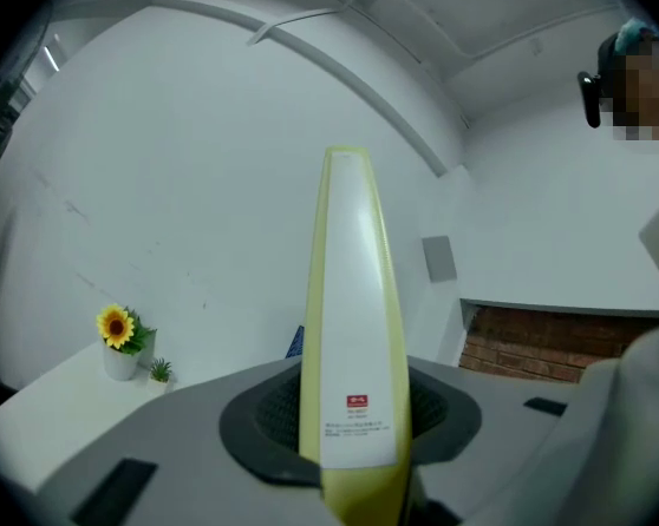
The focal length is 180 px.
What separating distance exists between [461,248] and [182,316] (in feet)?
3.546

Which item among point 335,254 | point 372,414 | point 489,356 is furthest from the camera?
point 489,356

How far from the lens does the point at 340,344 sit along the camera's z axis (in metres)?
0.074

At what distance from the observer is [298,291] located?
54.1cm

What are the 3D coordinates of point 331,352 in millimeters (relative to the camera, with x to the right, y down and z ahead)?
(0, 39, 73)

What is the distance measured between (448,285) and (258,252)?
0.806 meters

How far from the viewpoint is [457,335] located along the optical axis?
0.674 metres

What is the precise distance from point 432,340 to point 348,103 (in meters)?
1.136

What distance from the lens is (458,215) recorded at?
0.731 metres

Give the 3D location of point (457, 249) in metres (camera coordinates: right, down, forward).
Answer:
(0.581, -0.066, 0.694)

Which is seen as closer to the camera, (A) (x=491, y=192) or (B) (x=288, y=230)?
(B) (x=288, y=230)

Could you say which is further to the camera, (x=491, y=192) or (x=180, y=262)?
(x=491, y=192)

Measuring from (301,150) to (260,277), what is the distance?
446 mm

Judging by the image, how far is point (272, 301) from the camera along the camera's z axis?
1.663ft

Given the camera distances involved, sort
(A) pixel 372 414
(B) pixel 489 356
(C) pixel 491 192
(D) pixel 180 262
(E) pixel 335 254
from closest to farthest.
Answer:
(A) pixel 372 414 → (E) pixel 335 254 → (D) pixel 180 262 → (B) pixel 489 356 → (C) pixel 491 192

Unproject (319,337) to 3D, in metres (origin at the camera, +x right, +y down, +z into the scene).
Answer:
(-0.005, 0.034, 0.076)

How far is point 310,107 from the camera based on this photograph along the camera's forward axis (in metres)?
0.575

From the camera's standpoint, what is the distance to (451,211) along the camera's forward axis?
2.436ft

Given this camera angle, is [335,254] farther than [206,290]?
No

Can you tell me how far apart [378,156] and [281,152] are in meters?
0.426

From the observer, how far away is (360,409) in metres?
0.062

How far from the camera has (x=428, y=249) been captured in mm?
784

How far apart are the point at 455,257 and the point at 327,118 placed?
2.629 feet
